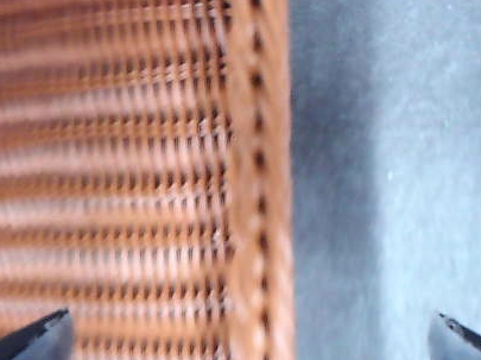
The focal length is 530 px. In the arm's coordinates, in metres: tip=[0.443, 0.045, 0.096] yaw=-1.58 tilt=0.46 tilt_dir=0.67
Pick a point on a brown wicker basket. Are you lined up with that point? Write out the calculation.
Brown wicker basket: pixel (81, 92)
Spot straight below the gripper: (319, 284)
Gap right in the image: about -0.095 m
Gap up in the image: about 0.075 m
Image right, in the arm's axes = (cos(yaw), sin(yaw)) = (cos(-1.58), sin(-1.58)) = (-0.009, -1.000)
Image up, in the arm's axes = (-sin(yaw), cos(yaw)) = (1.000, -0.009)
Move = gap right * image right + gap up * image up = -0.095 * (-0.009, -1.000) + 0.075 * (1.000, -0.009) = (0.076, 0.094) m
Goal = tip + move = (0.443, 0.045) + (0.076, 0.094) = (0.519, 0.139) m
Length of the move = sqrt(0.076^2 + 0.094^2) = 0.121 m
Lined up (within 0.02 m)? 0.121 >= 0.02, so no
